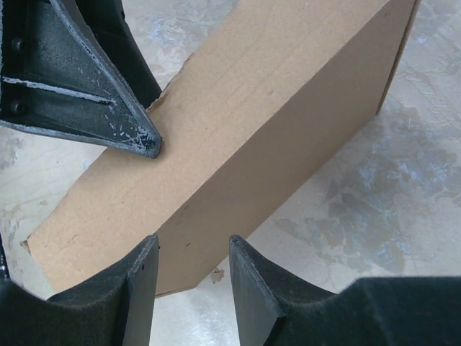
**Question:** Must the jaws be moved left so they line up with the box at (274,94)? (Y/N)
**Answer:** N

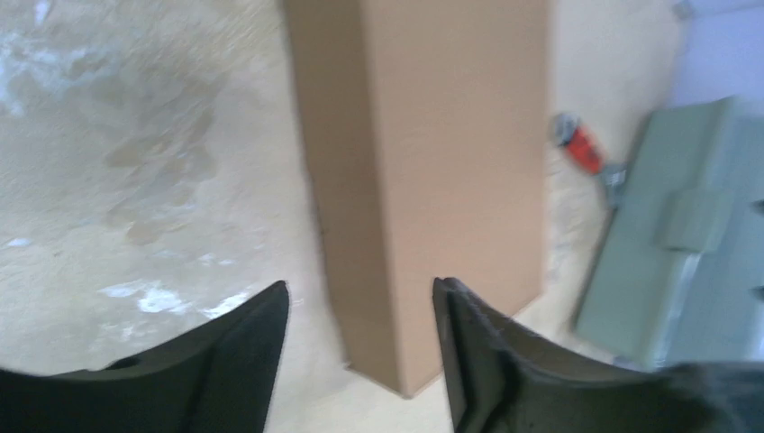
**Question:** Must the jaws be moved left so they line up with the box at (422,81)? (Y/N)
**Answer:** N

